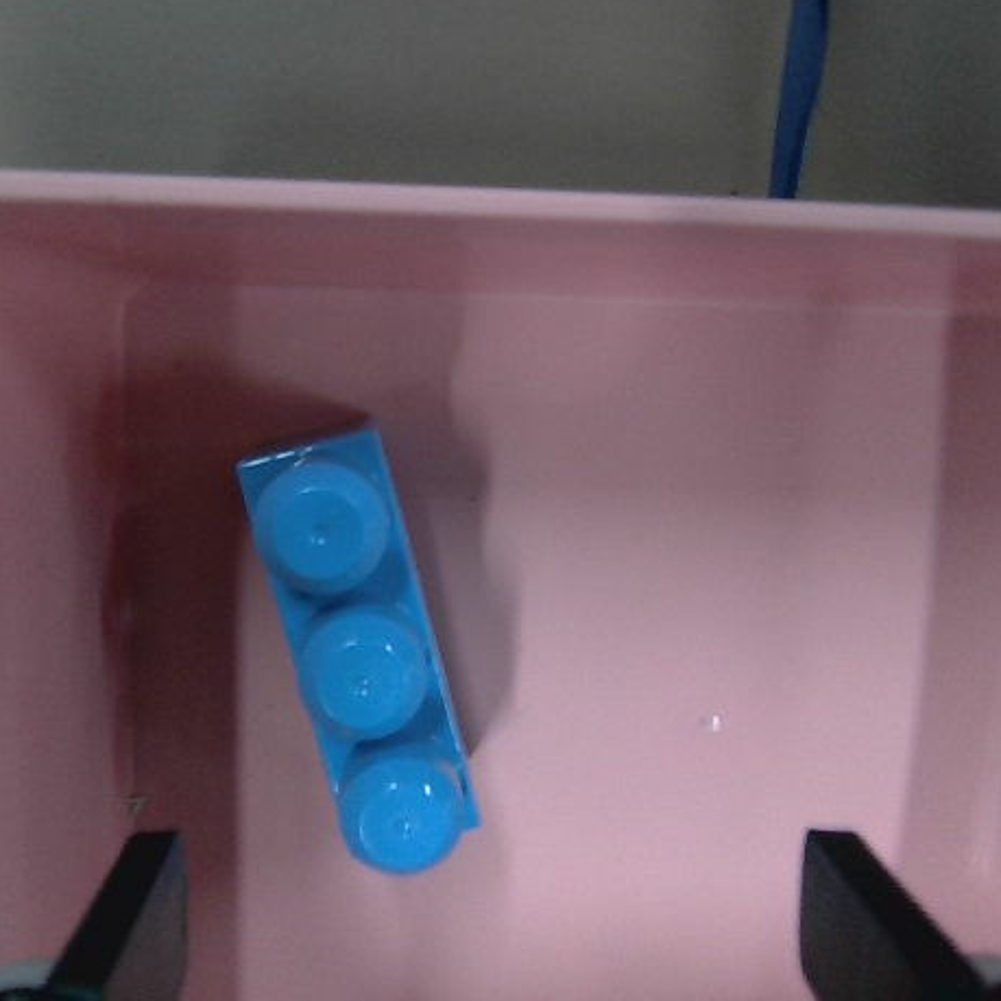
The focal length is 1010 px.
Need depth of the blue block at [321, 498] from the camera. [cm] 19.5 cm.
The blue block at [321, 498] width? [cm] 3.0 cm.
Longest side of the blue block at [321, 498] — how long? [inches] 3.6 in.
